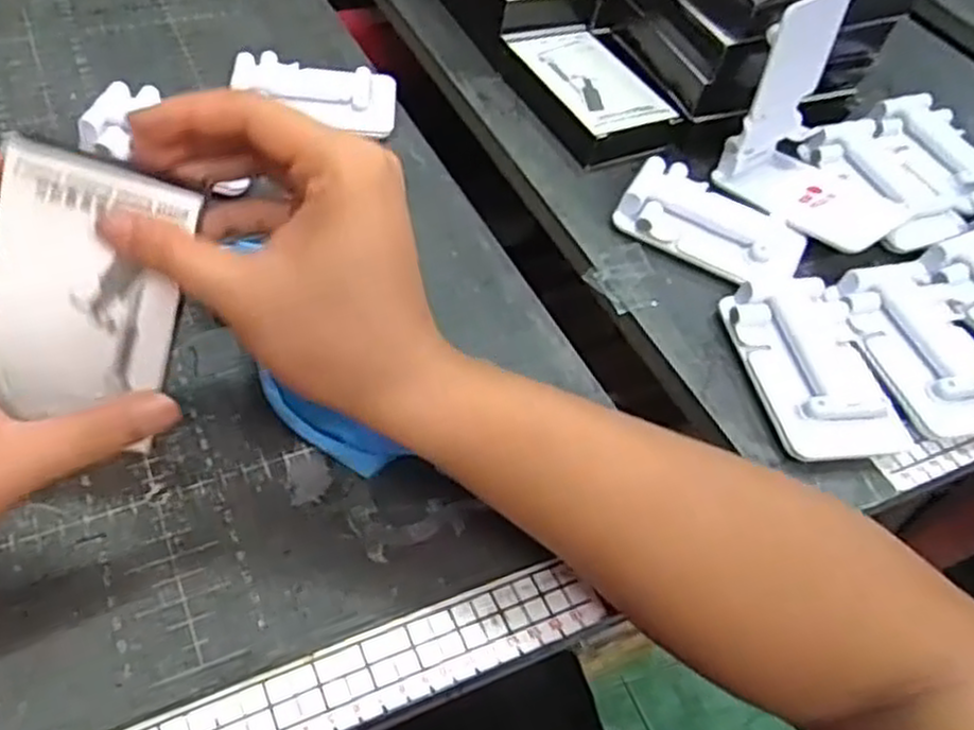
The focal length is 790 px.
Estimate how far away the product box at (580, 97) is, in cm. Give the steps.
Endpoints: (520, 34), (647, 153)
Actual size ~ 12.3 cm
Size in pixels = sqrt((647 - 520)**2 + (153 - 34)**2) = 174 px
Depth = focal length * actual size / size in pixels = 790 * 12.3 / 174 = 55.8 cm
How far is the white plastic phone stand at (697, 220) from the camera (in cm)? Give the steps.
Endpoints: (627, 186), (796, 270)
Actual size ~ 11.6 cm
Size in pixels = sqrt((796 - 627)**2 + (270 - 186)**2) = 189 px
Depth = focal length * actual size / size in pixels = 790 * 11.6 / 189 = 48.5 cm
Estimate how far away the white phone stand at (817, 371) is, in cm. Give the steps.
Endpoints: (763, 282), (856, 459)
Actual size ~ 10.7 cm
Size in pixels = sqrt((856 - 763)**2 + (459 - 282)**2) = 200 px
Depth = focal length * actual size / size in pixels = 790 * 10.7 / 200 = 42.3 cm
